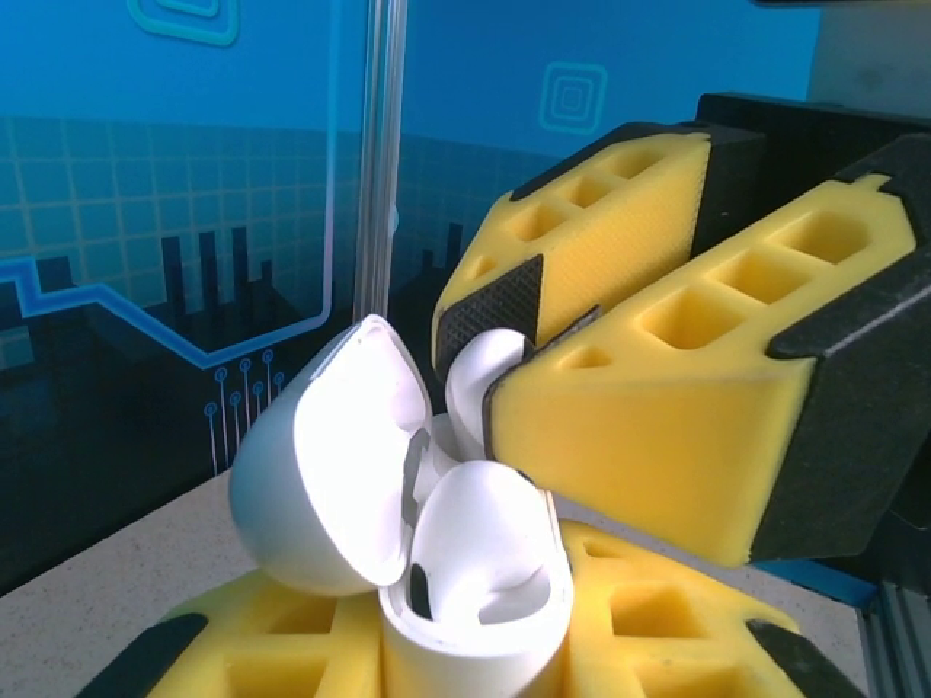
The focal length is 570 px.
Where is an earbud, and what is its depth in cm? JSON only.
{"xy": [496, 349], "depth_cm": 8.9}
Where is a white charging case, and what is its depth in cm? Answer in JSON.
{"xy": [325, 512], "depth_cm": 4.9}
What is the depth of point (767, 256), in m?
0.08
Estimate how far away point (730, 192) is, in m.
0.11
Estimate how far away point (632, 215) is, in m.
0.10
